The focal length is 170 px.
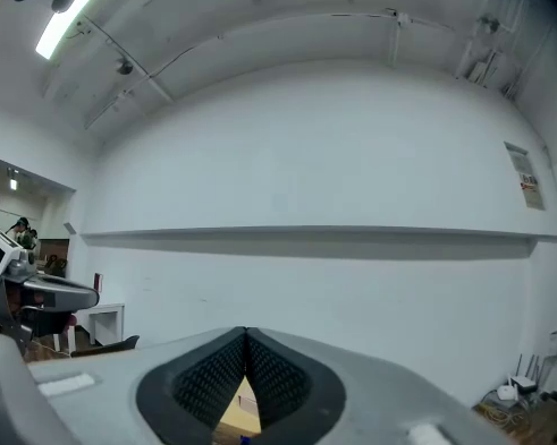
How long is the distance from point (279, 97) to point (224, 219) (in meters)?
1.08

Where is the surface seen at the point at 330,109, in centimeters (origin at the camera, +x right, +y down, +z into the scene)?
(39.0, -81.5, 114.6)

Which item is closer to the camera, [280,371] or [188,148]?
[280,371]

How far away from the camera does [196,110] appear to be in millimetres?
1484

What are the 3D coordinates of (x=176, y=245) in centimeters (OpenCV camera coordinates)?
(-84.8, 17.5, 126.5)

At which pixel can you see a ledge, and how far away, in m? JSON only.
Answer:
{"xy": [320, 234], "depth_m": 1.068}

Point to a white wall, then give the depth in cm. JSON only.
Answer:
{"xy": [343, 162], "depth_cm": 100.7}

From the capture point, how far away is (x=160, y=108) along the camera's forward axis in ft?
5.74

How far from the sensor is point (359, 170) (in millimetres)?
975

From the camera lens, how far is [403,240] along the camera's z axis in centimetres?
96.5

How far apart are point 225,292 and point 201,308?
24.2 centimetres

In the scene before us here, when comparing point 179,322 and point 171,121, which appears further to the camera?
point 171,121

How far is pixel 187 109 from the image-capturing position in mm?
1540

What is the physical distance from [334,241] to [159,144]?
1.87 m

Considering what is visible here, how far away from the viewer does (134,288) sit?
1.25 metres

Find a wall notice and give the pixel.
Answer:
(531, 190)

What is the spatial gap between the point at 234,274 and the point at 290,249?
1.378ft

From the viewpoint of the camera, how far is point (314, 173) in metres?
1.02

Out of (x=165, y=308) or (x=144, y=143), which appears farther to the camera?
(x=144, y=143)

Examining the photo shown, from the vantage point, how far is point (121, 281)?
130.3cm
